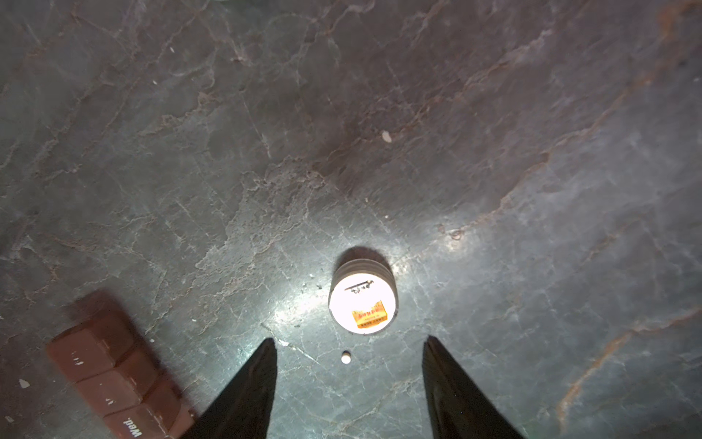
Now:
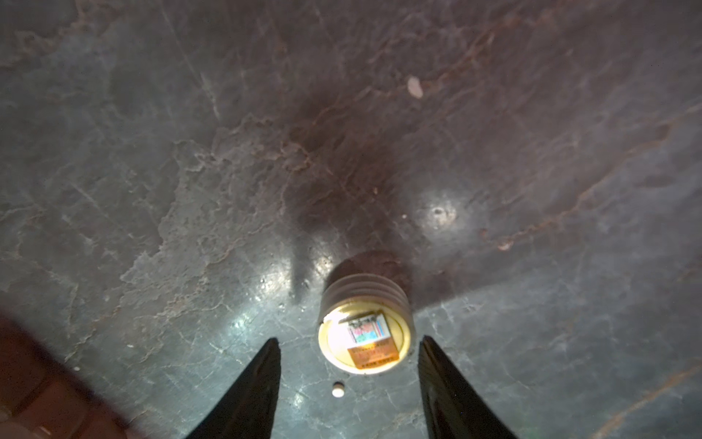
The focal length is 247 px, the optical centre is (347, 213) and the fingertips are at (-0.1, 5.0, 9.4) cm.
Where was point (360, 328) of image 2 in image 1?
[358, 293]
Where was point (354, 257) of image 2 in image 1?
[354, 246]
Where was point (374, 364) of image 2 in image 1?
[370, 324]
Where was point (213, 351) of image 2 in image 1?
[253, 323]
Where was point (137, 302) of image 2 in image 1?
[204, 284]
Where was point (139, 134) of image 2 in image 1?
[222, 169]
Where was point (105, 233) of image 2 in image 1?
[191, 233]
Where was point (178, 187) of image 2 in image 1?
[242, 201]
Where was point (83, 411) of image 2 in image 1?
[154, 375]
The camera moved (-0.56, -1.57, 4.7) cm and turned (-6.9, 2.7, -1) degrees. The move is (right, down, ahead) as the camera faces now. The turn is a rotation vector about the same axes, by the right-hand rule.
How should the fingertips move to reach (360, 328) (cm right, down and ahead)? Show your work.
Same point in image 1: (358, 293)
Lens distortion: small
Without the rotation = (358, 293) rotated by (6.9, -2.7, 1) degrees = (345, 261)
Shift in y = 261 - 328 = -67 px
Pixels from centre = 261 - 213 = 48 px
Depth = (focal length × move down - pixels from centre × move ahead) / shift = (247 × (-1.57) - 48 × 4.7) / (-67) = (-387.79 - 225.6) / (-67) = -613.39 / (-67) = 9.2 cm
Right of the camera ≈ 0.5 cm
Down from the camera ≈ 4.0 cm
From the fingertips = (right, down, depth) - fingertips = (0.5, 4.0, 9.2) - (-0.1, 5.0, 9.4) = (0.6, -1.0, -0.2) cm
Between the fingers? maybe
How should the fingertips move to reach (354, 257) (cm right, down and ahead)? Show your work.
Same point in image 1: (354, 246)
Lens distortion: small
Without the rotation = (354, 246) rotated by (6.9, -2.7, 1) degrees = (342, 216)
Shift in y = 216 - 257 = -41 px
Pixels from centre = 216 - 213 = 3 px
Depth = (focal length × move down - pixels from centre × move ahead) / shift = (247 × (-1.57) - 3 × 4.7) / (-41) = (-387.79 - 14.1) / (-41) = -401.89 / (-41) = 9.8 cm
Right of the camera = (x - centre x) × depth / focal length = (354 - 347) × 9.8 / 247 = 0.3 cm
Down from the camera = (y - centre y) × depth / focal length = (257 - 213) × 9.8 / 247 = 1.7 cm
From the fingertips = (right, down, depth) - fingertips = (0.3, 1.7, 9.8) - (-0.1, 5.0, 9.4) = (0.4, -3.3, 0.4) cm
Between the fingers? no
